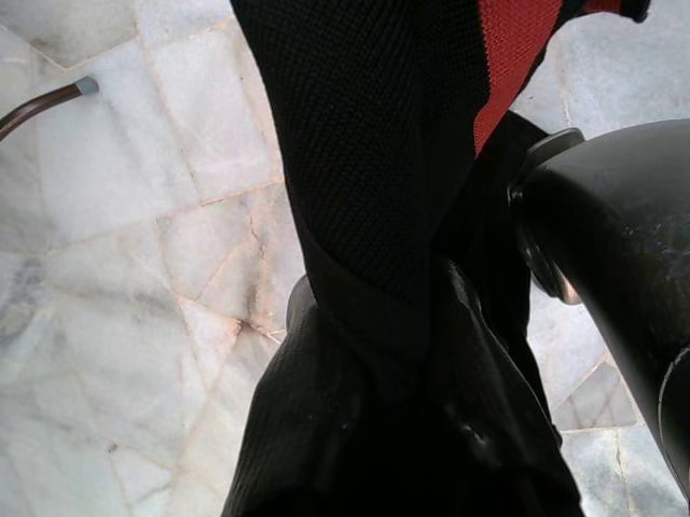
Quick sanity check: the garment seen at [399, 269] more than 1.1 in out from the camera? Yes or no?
yes
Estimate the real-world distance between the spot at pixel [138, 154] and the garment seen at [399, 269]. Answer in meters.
0.797 m
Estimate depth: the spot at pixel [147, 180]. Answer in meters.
0.756 m
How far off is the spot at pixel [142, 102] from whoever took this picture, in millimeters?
716 mm
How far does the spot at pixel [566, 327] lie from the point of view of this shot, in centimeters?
61.9 cm
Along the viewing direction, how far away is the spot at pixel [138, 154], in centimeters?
74.3 cm
